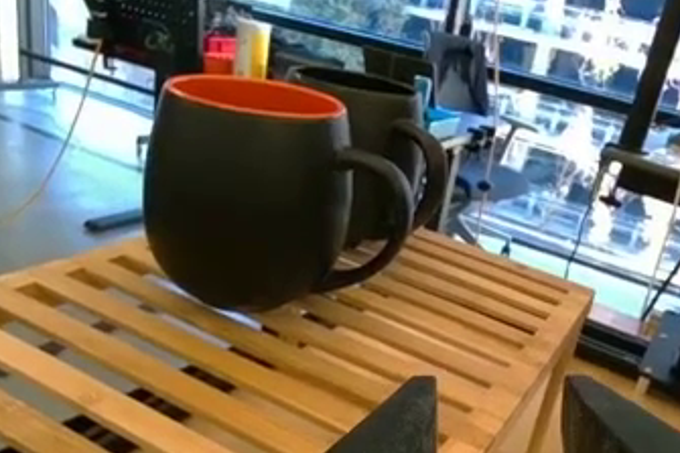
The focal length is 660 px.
Q1. Where is the black mug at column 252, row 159 relative to the handle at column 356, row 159 in the image, left or right?
A1. Left.

Q2. width of the black mug less than 10cm?
A2. No.

